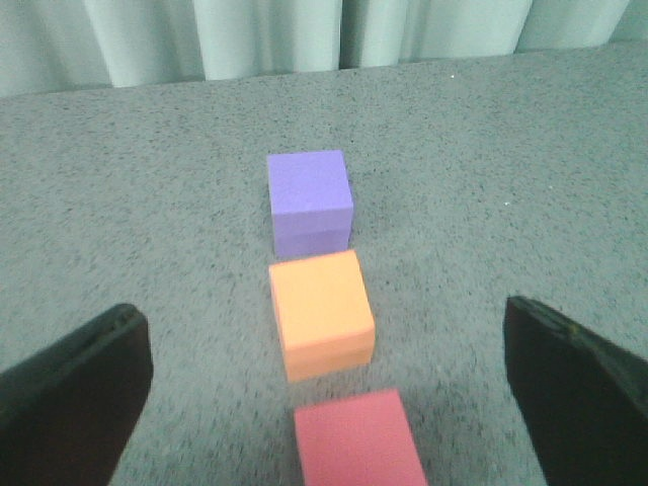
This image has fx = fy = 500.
In camera coordinates, pixel (556, 277) has a depth of 15.8 inches.
From the viewpoint of this photo, pixel (305, 418) is 10.6 inches away.
Between pixel (460, 61) and pixel (67, 328), the object deeper in the scene is pixel (460, 61).
